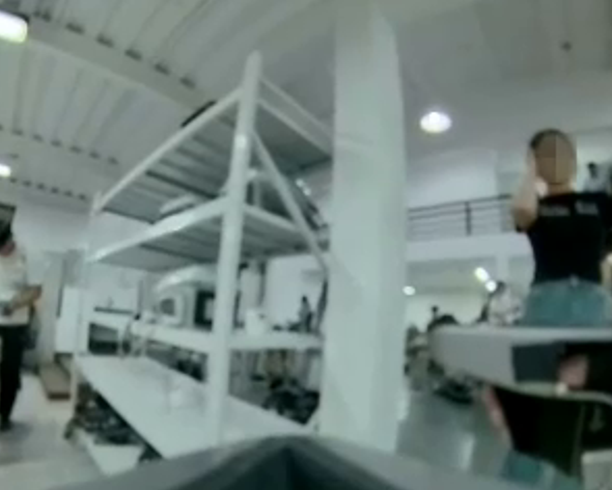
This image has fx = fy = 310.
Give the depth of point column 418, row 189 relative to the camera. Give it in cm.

704.4cm.

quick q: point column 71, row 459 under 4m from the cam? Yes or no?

Yes.

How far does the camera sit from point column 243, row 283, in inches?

265.7in.

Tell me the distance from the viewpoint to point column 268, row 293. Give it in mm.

7165mm.

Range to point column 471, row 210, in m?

6.429m.

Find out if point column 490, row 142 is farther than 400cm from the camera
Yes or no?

Yes.

